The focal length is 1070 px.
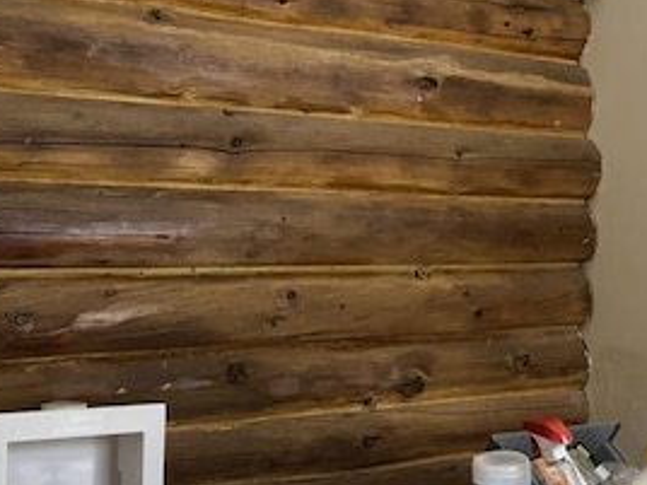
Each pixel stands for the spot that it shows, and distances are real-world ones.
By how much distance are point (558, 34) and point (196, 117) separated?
797 millimetres

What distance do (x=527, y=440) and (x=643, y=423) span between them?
395mm

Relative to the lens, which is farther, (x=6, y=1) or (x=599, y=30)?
(x=599, y=30)

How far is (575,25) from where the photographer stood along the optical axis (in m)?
2.10

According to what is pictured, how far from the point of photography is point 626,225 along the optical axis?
2039 mm

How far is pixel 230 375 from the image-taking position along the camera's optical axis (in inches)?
67.6

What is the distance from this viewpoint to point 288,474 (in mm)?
1773

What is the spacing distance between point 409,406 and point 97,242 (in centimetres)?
63

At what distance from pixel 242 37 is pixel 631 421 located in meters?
1.01

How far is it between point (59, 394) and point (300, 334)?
40 cm

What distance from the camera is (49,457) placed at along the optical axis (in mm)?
1485

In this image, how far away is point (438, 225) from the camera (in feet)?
6.28

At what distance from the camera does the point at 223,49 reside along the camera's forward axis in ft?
5.58

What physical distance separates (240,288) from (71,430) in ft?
1.32

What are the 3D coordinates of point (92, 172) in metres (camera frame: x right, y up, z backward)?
(-0.34, 0.10, -1.61)

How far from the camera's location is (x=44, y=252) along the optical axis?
1.58 metres

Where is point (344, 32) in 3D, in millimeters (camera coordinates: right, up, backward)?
(37, 356, -1827)

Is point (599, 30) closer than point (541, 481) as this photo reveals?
No

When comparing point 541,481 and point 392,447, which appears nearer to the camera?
point 541,481

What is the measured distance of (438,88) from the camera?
191cm

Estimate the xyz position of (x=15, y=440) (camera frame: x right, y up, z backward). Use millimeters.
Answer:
(-385, -250, -1392)
